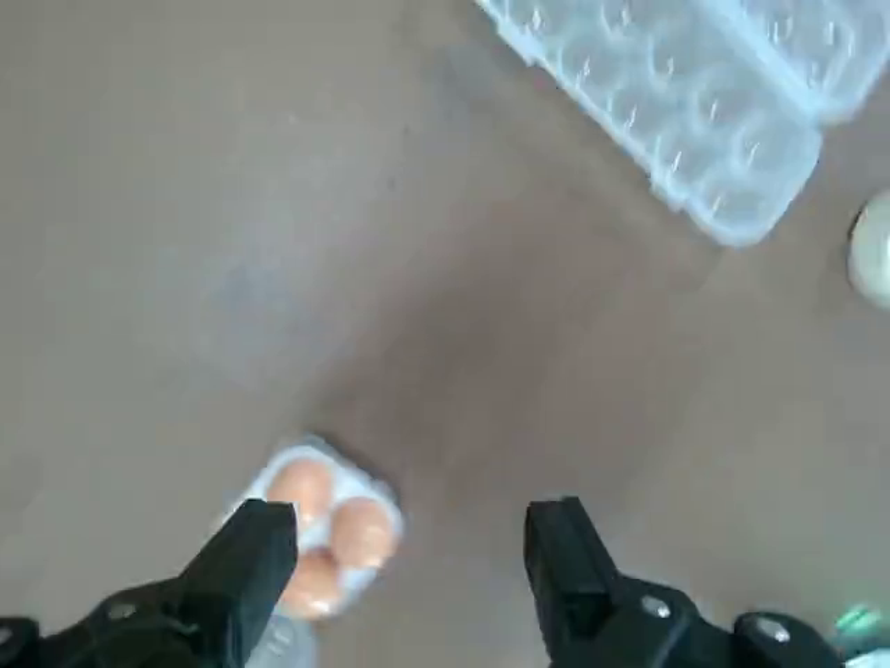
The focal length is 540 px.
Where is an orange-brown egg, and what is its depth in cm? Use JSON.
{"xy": [303, 483], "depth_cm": 35.1}
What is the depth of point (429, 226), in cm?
37.9
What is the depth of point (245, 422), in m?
0.375
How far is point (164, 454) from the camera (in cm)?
36.7
